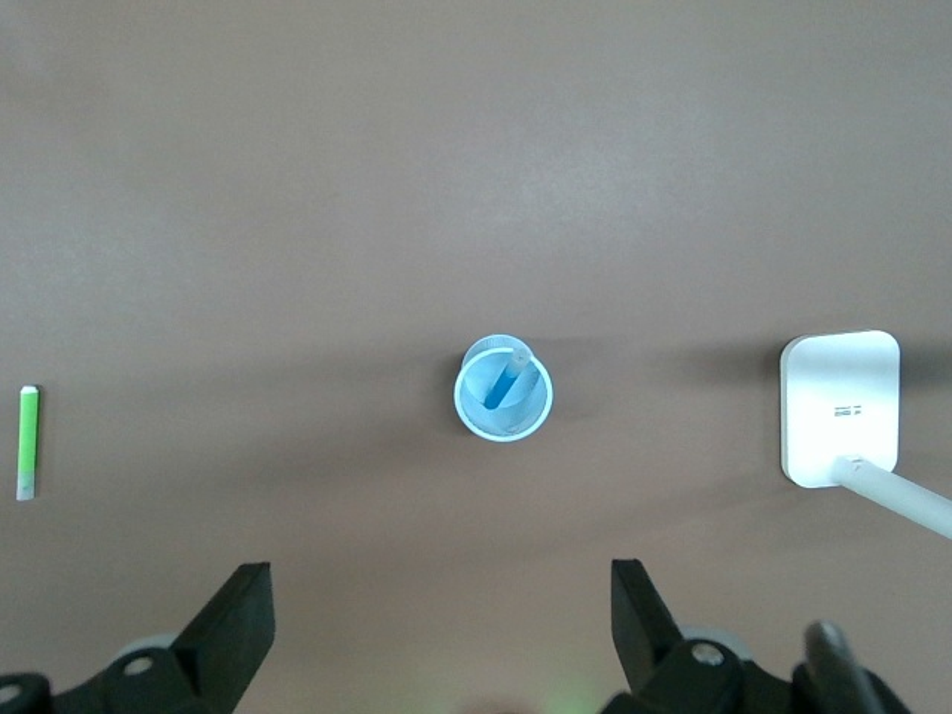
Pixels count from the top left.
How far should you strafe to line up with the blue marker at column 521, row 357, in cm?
5.4 centimetres right
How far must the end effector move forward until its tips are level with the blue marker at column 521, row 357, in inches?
15.0 inches
